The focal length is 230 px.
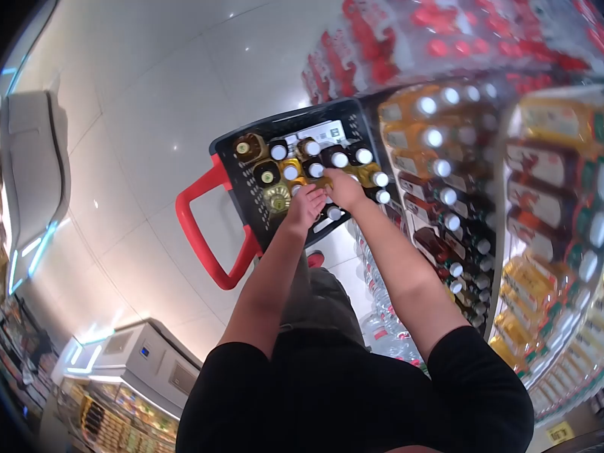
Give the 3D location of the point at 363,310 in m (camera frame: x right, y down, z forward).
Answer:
(0.450, 0.625, 1.602)

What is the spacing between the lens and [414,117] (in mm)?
477

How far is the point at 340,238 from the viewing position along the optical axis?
132.5 cm

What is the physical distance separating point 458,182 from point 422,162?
5.43 inches

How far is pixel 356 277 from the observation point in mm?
1449

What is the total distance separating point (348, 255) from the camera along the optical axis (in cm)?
138.6

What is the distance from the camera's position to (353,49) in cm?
44.2

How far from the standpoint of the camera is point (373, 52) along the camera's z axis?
1.219ft

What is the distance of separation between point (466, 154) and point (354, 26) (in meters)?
0.421

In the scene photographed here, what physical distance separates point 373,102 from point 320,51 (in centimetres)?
31.8

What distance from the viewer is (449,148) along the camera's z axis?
498mm

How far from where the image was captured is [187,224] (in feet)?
1.216

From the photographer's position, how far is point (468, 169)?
0.480m

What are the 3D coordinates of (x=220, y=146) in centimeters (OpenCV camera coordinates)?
(-21.3, -20.5, 55.3)

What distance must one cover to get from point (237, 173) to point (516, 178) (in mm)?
662

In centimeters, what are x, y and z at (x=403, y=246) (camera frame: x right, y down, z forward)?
(16.6, 3.3, 35.4)
